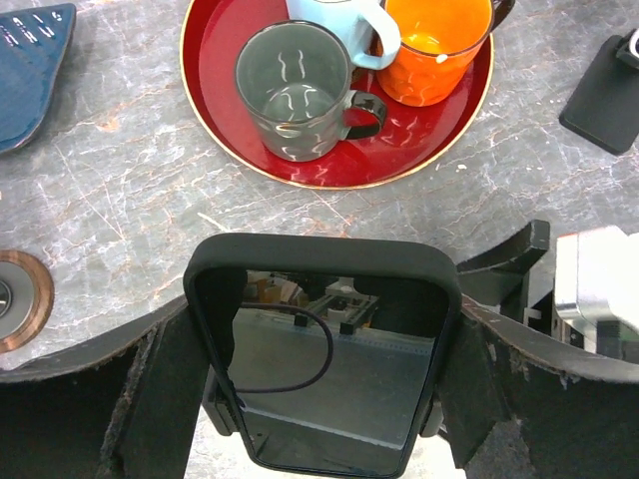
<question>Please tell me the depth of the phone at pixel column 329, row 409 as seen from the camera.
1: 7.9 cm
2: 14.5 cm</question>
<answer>2</answer>
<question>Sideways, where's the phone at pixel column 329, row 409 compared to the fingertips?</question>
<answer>0.3 cm right</answer>
